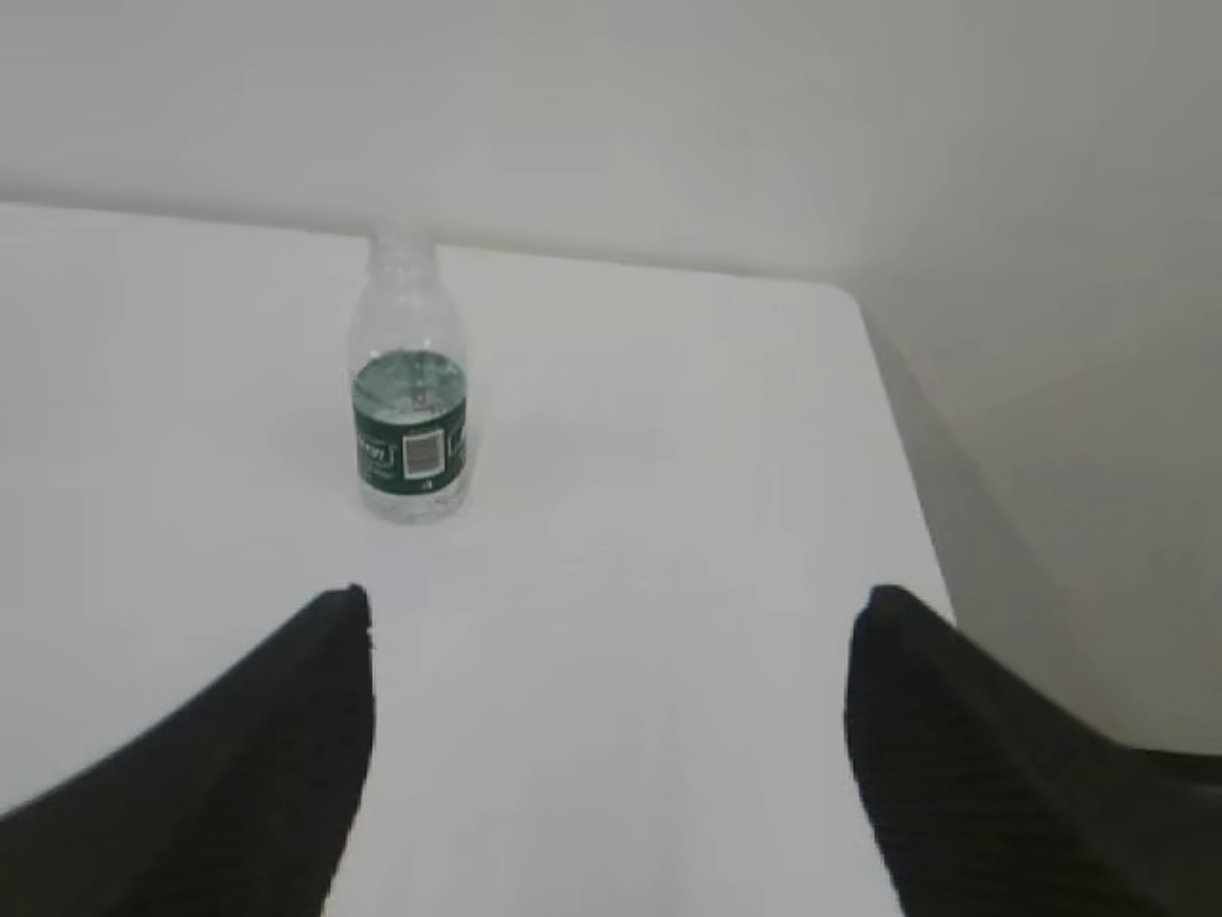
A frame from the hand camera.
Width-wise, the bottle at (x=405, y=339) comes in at 2 inches.
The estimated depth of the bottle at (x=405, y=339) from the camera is 17 inches.
